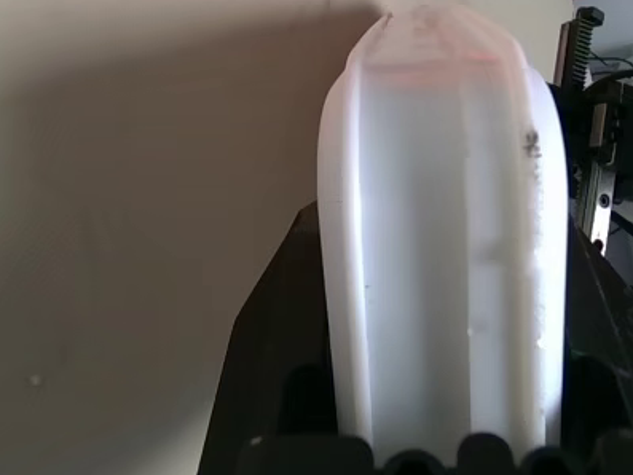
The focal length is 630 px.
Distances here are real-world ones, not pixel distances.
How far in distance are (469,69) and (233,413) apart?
0.156 feet

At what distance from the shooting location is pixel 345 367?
0.241 feet

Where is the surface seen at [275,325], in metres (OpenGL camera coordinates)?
(-0.005, -0.011, -0.083)

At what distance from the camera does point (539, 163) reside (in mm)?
65

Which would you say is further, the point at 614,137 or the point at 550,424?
the point at 614,137

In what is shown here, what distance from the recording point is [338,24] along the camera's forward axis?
0.656 ft

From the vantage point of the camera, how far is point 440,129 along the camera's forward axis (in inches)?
2.65

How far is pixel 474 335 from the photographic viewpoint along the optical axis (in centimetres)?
7.0

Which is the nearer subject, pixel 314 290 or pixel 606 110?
pixel 314 290

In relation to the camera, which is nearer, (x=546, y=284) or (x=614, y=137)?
(x=546, y=284)

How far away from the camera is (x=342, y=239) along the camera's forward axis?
0.230ft

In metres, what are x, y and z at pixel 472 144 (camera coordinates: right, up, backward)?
(0.017, 0.010, -0.067)

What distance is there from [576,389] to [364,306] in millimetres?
28

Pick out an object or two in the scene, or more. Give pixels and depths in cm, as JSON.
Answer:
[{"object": "white case", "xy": [447, 265], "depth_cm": 6.9}]

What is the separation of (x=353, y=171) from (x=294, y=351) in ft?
0.08

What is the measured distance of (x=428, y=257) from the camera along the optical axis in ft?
0.23

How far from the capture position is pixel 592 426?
74 mm
